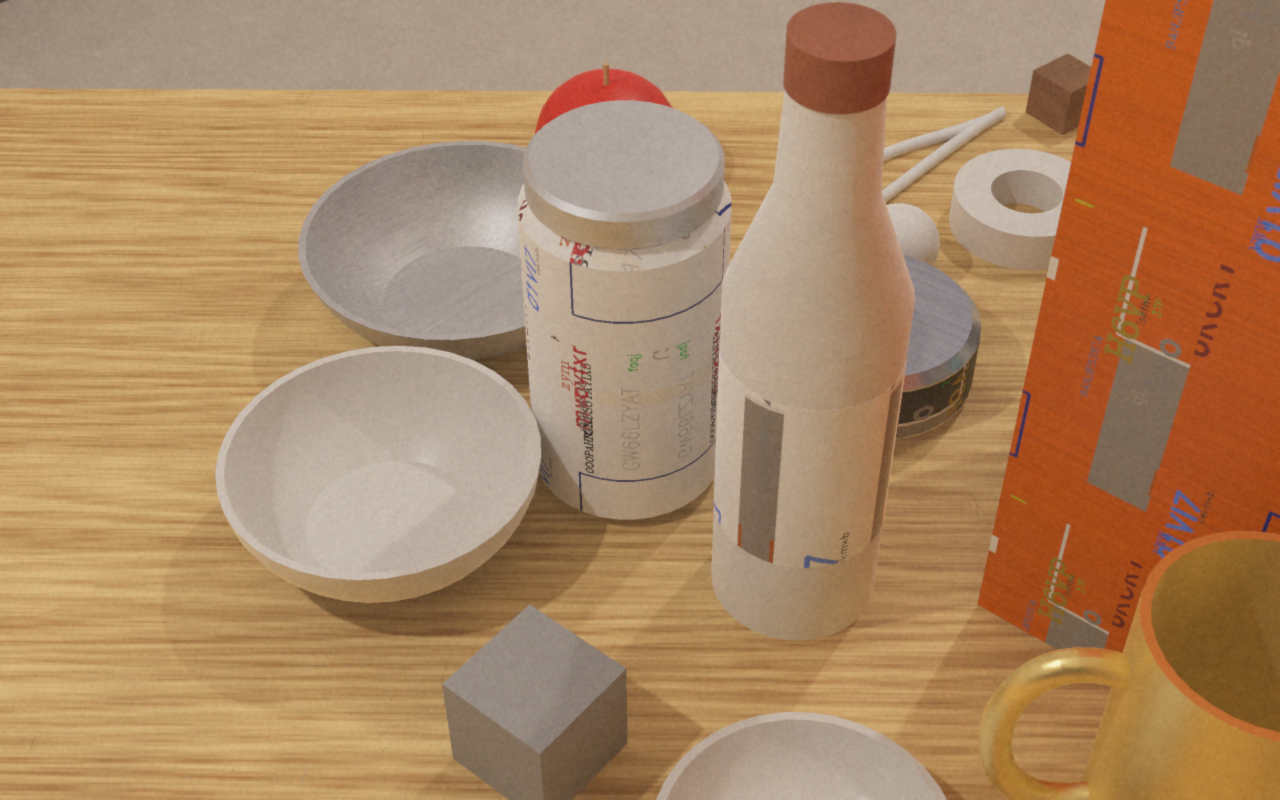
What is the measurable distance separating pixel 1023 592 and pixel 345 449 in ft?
0.860

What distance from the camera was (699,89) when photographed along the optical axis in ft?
7.527

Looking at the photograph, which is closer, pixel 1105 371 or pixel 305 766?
pixel 1105 371

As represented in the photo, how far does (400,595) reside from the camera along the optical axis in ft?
1.913

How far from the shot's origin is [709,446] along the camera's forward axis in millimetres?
631

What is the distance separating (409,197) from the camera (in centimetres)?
75.1

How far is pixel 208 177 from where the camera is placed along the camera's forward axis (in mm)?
799

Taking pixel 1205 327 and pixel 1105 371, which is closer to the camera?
pixel 1205 327

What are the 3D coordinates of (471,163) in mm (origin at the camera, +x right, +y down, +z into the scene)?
(-75, -106, 753)

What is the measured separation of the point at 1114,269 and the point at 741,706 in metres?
0.200

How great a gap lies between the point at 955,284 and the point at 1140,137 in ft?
0.764

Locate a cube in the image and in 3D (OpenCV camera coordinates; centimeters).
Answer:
(1059, 93), at (20.1, -14.7, 80.9)

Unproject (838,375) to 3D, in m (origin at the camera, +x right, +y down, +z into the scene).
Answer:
(0.060, -0.007, 0.511)

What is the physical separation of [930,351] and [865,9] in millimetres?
215

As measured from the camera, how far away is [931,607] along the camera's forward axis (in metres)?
0.611

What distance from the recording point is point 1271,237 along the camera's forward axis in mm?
446

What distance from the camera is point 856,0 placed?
8.058 ft

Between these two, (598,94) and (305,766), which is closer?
(305,766)
